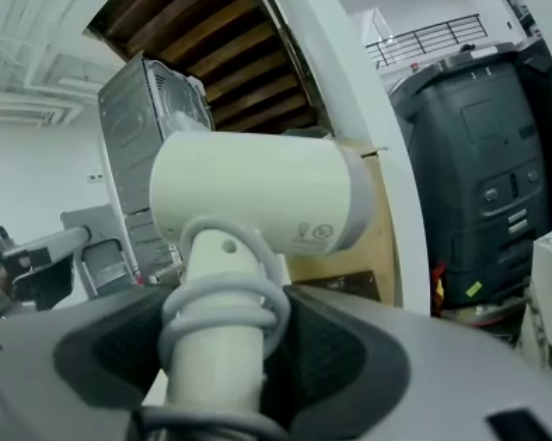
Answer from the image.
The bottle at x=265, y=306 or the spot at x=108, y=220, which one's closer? Not in this picture
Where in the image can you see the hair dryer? x=252, y=195
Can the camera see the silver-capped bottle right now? No
